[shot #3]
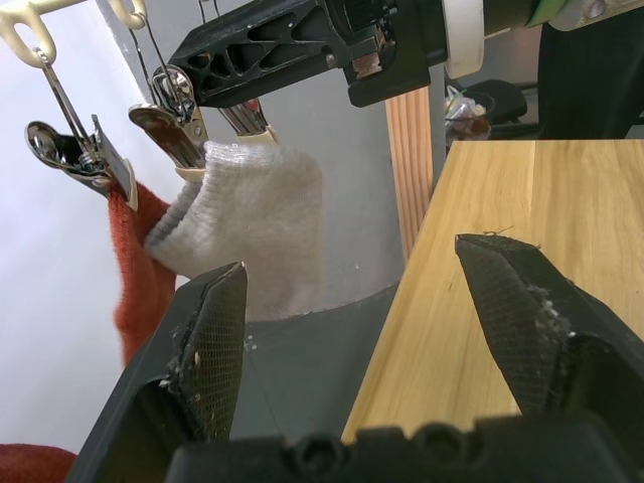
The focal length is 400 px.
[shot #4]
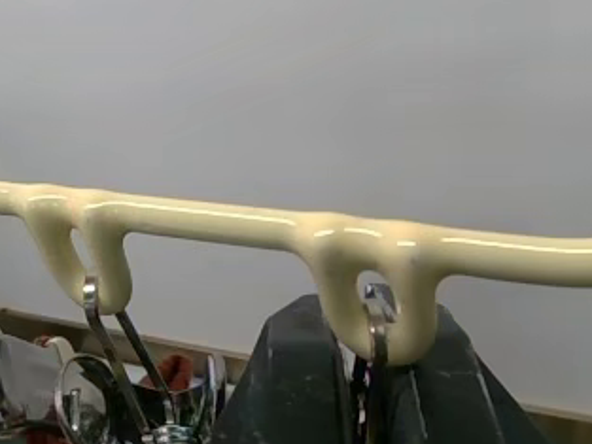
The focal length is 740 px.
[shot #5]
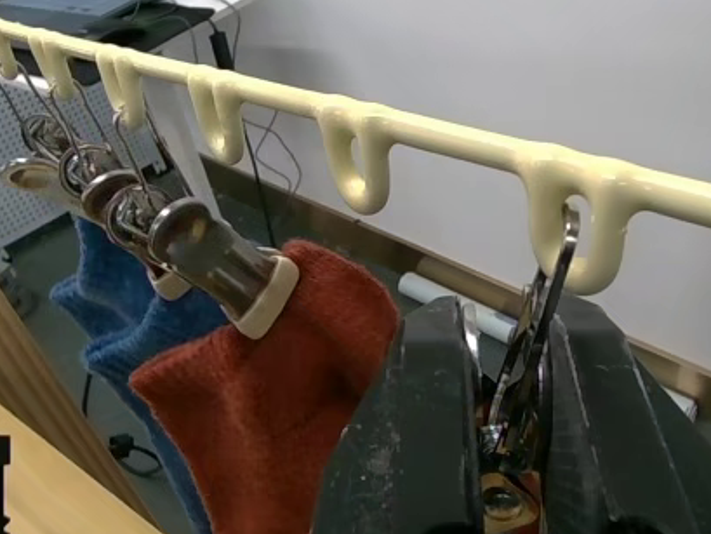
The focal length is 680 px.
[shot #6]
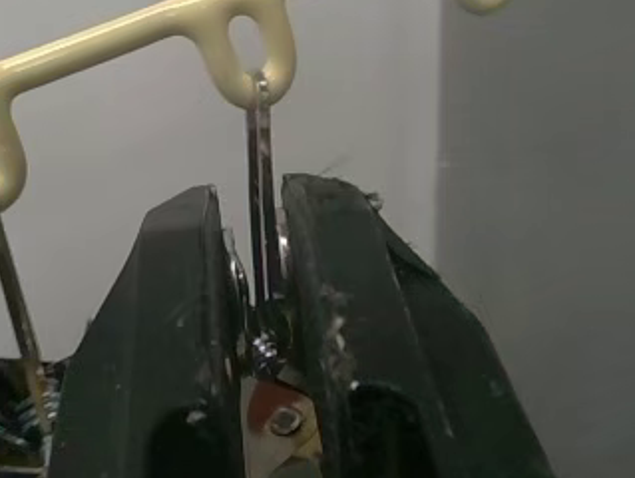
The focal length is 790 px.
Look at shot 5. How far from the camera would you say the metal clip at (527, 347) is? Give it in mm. 85
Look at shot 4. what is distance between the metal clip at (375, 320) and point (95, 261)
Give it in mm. 37
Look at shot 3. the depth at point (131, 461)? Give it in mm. 59
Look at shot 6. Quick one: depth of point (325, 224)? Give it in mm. 87
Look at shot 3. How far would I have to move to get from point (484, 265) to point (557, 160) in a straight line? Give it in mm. 409
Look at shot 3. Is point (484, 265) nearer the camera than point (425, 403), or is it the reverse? point (484, 265)
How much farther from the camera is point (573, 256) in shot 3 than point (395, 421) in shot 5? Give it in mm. 255
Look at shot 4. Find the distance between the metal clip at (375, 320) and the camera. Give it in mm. 79
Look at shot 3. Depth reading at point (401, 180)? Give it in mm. 488
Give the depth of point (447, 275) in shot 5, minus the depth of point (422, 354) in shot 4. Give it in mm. 1243
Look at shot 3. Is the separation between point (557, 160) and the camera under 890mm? yep
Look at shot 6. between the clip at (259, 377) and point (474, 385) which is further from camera clip at (259, 377)
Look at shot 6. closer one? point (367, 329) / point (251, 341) point (367, 329)
